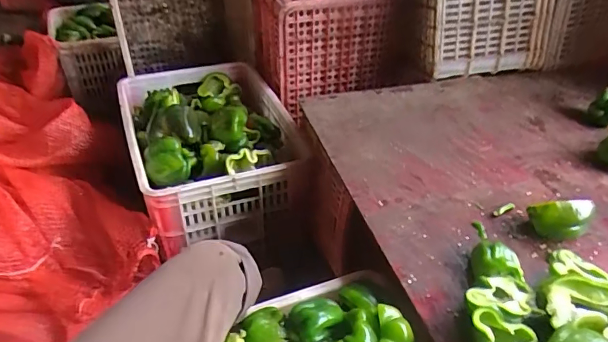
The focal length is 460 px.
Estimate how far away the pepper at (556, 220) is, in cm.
70.1
